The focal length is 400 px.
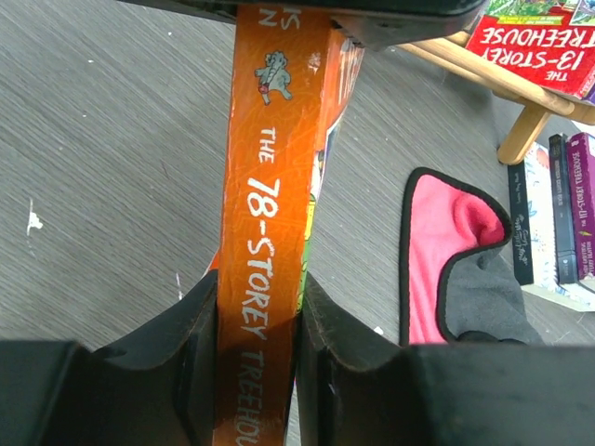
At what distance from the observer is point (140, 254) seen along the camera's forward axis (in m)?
0.27

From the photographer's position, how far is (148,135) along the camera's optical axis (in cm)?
29.3

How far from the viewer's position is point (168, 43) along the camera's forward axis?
1.062 feet

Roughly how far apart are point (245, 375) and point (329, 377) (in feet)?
0.17

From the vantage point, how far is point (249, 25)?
0.290 ft

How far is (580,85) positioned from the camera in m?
0.41

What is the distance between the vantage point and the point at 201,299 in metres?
0.11

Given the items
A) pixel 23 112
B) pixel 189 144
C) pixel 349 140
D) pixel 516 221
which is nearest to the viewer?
pixel 23 112

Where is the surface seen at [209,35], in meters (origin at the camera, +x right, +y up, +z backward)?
(-0.077, 0.164, -0.347)

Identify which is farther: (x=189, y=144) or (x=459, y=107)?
(x=459, y=107)

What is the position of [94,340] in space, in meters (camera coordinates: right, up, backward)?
(-0.127, -0.073, -0.239)

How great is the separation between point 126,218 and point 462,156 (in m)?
0.39

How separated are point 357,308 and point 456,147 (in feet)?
0.83

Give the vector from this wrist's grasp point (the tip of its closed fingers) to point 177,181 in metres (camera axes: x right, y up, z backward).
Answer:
(-0.075, 0.051, -0.148)

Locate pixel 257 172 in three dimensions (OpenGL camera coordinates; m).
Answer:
(-0.010, 0.012, -0.096)

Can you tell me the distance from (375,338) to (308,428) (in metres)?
0.03

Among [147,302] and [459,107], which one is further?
[459,107]

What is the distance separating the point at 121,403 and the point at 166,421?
0.047 feet

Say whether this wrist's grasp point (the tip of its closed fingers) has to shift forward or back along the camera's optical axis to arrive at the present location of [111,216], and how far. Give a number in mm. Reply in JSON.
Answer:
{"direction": "forward", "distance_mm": 116}

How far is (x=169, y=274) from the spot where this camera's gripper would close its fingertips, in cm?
14.8

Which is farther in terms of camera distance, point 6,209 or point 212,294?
point 6,209

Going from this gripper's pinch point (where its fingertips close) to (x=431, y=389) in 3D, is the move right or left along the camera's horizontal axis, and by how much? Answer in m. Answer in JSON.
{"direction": "right", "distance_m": 0.027}

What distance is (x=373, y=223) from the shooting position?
1.277 feet

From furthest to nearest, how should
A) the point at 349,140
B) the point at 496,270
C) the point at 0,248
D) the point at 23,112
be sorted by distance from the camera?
the point at 496,270 > the point at 349,140 > the point at 23,112 > the point at 0,248

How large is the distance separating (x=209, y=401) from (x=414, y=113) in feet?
1.41

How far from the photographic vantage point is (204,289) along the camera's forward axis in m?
0.12

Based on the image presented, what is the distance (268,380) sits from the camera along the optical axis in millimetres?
110
